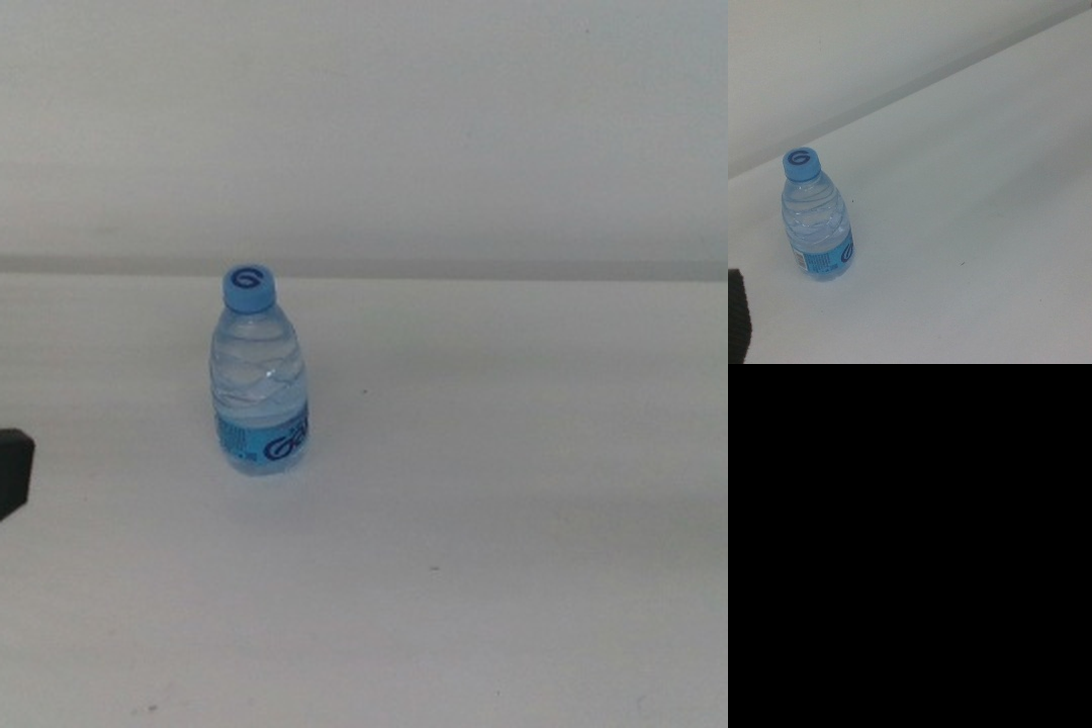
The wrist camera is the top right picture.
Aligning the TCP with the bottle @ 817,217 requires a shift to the left.
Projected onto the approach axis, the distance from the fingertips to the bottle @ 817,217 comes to 29 centimeters.
